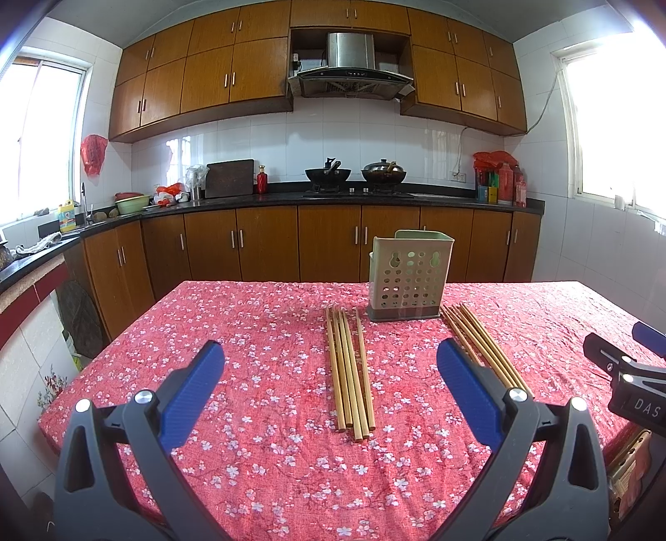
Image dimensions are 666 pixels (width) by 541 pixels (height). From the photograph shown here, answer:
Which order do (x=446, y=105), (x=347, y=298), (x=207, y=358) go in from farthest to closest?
1. (x=446, y=105)
2. (x=347, y=298)
3. (x=207, y=358)

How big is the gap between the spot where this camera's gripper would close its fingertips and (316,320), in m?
0.304

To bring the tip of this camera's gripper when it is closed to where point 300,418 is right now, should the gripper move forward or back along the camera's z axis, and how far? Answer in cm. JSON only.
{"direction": "forward", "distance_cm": 10.1}

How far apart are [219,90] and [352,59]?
0.979 meters

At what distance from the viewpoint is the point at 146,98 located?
127.5 cm

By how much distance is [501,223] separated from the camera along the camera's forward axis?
156.6cm

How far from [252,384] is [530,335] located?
1.493 ft

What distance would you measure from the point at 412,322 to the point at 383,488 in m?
0.297

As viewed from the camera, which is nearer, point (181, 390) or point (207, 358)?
point (181, 390)

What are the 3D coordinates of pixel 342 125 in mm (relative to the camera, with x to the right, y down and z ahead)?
(82, -1186, 1836)

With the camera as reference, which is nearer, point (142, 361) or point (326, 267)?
point (142, 361)

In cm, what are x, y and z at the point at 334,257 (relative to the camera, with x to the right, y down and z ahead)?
(1.4, -8.9, 159.4)

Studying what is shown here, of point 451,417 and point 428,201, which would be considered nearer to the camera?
point 451,417

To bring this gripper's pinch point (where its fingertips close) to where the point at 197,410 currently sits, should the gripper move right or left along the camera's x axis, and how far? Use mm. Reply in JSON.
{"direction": "left", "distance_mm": 51}

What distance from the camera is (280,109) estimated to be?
170.5 centimetres

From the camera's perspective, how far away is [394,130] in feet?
6.111

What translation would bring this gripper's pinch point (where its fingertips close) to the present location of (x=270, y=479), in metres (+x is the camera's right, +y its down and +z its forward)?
(-0.052, 0.143, 0.030)

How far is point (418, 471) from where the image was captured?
0.543 ft

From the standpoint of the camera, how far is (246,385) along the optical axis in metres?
0.274

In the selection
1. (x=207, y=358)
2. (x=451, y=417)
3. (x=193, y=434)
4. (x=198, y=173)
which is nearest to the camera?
(x=207, y=358)

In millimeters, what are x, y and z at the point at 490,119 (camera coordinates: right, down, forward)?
(1279, -1229, 1501)

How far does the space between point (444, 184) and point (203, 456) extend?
2.365 meters

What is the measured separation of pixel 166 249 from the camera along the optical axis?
1501 mm

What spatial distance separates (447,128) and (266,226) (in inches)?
70.18

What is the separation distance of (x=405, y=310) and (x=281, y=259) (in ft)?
4.083

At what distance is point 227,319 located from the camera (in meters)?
0.419

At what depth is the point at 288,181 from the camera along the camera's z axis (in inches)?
77.05
